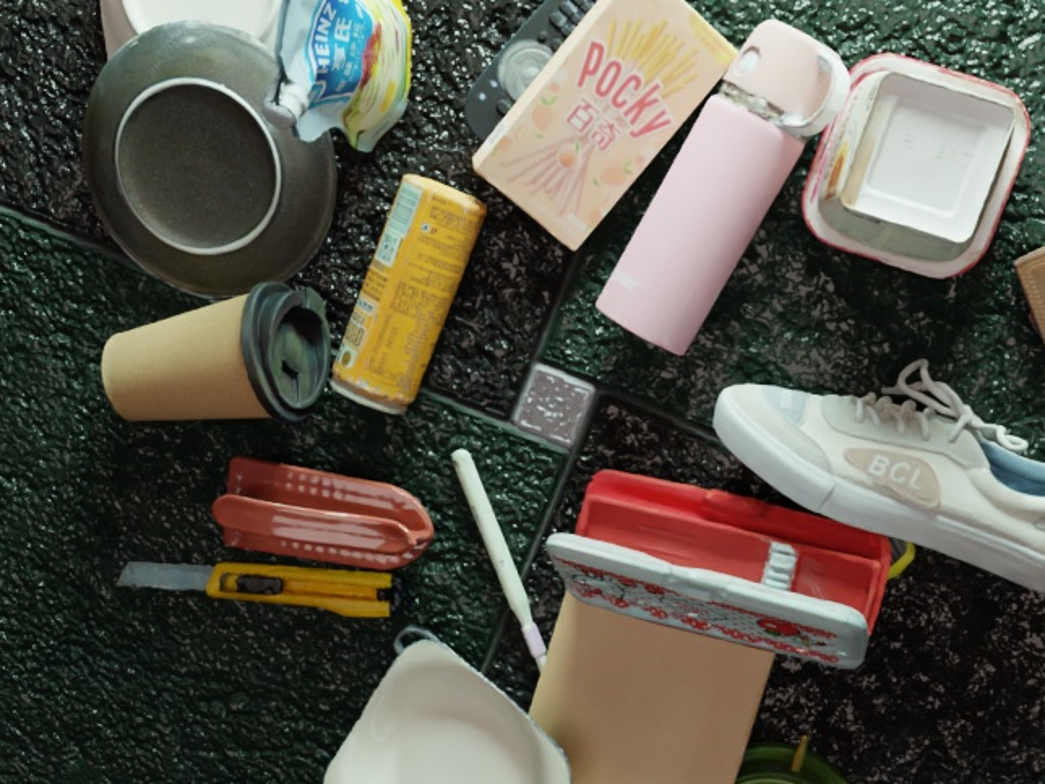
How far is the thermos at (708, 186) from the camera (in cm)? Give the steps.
Edges: (816, 39), (628, 331)
Actual size across the view: about 21.0 cm
Apparent size = sqrt((816 - 628)^2 + (331 - 39)^2) = 347 px
Focal length: about 1490 px
Distance = focal length * actual size / apparent size = 1490 * 21.0 / 347 = 90.2 cm
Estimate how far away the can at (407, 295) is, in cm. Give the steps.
Edges: (447, 185), (362, 406)
Actual size across the view: about 15.3 cm
Apparent size = sqrt((447 - 362)^2 + (406 - 185)^2) = 237 px
Distance = focal length * actual size / apparent size = 1490 * 15.3 / 237 = 96.2 cm
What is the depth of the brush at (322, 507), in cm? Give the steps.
Edges: (216, 499), (432, 535)
Actual size across the view: about 14.8 cm
Apparent size = sqrt((432 - 216)^2 + (535 - 499)^2) = 219 px
Distance = focal length * actual size / apparent size = 1490 * 14.8 / 219 = 100.7 cm
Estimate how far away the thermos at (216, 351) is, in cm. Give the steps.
Edges: (101, 354), (332, 354)
Actual size across the view: about 15.3 cm
Apparent size = 332 - 101 = 231 px
Distance = focal length * actual size / apparent size = 1490 * 15.3 / 231 = 98.7 cm
